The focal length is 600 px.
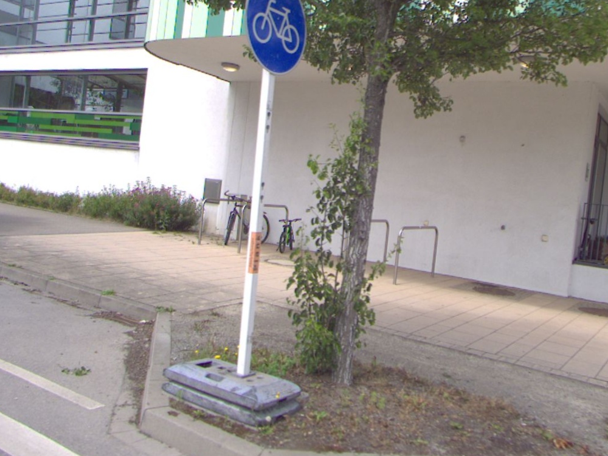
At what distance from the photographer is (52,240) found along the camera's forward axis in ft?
35.8

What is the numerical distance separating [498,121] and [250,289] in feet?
18.3

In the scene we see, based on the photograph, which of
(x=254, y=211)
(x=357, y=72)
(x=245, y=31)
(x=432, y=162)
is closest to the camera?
(x=245, y=31)

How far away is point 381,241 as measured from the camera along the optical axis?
12.0 meters

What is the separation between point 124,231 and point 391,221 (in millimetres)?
5565

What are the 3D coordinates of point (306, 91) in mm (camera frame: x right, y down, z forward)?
(82, -2871, 13083)

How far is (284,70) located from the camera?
153 inches

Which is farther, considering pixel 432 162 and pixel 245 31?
pixel 432 162

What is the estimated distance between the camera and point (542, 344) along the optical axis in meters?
6.54

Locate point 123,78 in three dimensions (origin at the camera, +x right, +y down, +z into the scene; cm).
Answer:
(-554, -447, 1890)

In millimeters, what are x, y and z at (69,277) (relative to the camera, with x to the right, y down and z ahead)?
(-2998, 606, 7980)

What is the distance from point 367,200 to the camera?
4342 mm

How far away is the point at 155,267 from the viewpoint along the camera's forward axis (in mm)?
9196

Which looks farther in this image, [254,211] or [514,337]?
[254,211]

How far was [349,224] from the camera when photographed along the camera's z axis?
4284 millimetres

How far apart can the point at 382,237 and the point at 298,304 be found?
488cm

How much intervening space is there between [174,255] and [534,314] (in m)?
5.99

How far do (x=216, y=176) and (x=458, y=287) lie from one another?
7075 mm

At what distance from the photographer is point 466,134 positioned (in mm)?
11050

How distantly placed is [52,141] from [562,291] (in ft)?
49.8

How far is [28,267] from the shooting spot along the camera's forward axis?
8364mm

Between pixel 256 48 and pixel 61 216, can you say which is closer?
pixel 256 48

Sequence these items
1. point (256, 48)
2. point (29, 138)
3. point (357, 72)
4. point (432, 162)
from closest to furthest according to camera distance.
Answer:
point (256, 48) → point (357, 72) → point (432, 162) → point (29, 138)
